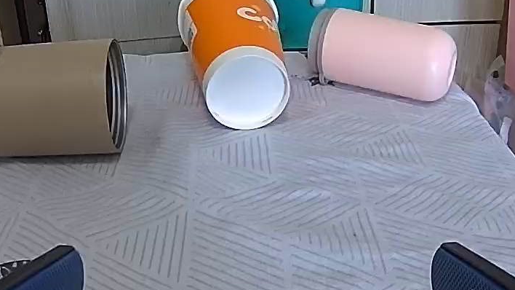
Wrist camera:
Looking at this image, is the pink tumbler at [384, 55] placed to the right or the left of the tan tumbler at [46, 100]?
right

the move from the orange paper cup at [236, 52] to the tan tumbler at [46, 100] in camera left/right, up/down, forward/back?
11.2 cm left, 3.2 cm down, 4.7 cm back

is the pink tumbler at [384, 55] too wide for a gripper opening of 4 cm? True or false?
true

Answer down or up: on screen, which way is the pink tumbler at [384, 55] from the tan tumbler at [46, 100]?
up

